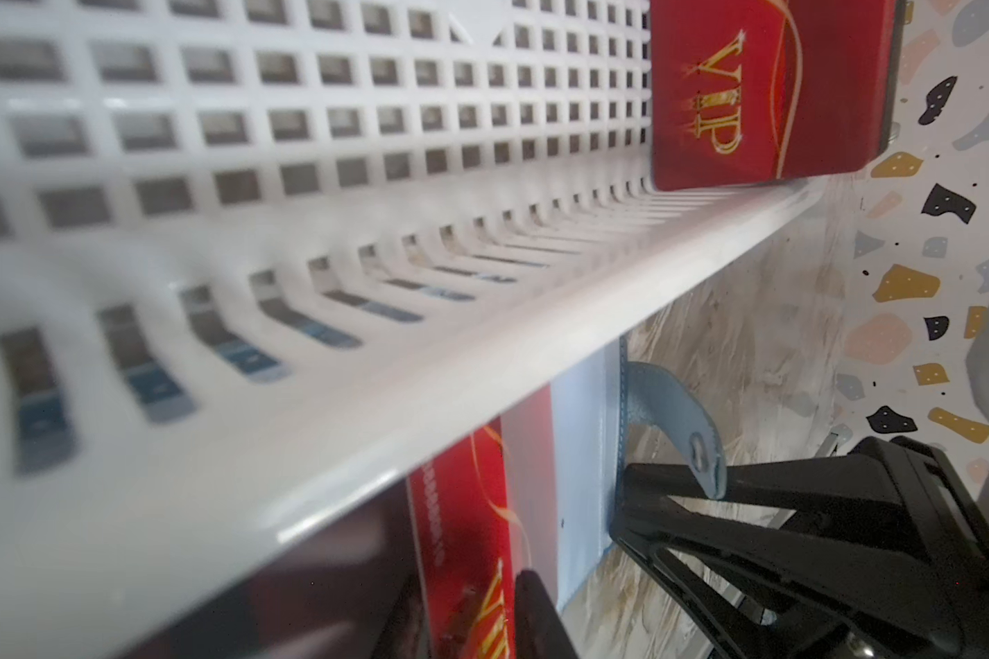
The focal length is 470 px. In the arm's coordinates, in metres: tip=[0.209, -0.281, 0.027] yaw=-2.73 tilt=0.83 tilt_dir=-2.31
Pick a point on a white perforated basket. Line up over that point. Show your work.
White perforated basket: pixel (238, 205)
Spot straight below the gripper: (455, 598)
Offset right in the image ≈ -0.033 m
Offset up in the image ≈ 0.072 m
Image right, in the arm's axes = (cos(yaw), sin(yaw)) = (cos(-2.73), sin(-2.73)) = (-0.916, -0.400)
Image up, in the arm's axes = (-sin(yaw), cos(yaw)) = (0.400, -0.916)
Move = offset right × image right + offset up × image up = -0.033 × (-0.916, -0.400) + 0.072 × (0.400, -0.916) = (0.059, -0.053) m
Target = tip + move = (0.209, -0.281) + (0.059, -0.053) = (0.268, -0.334) m
Distance to move = √(0.059² + (-0.053)²) = 0.079 m
Lined up to begin with (within 0.02 m)? 0.079 ≥ 0.02, so no
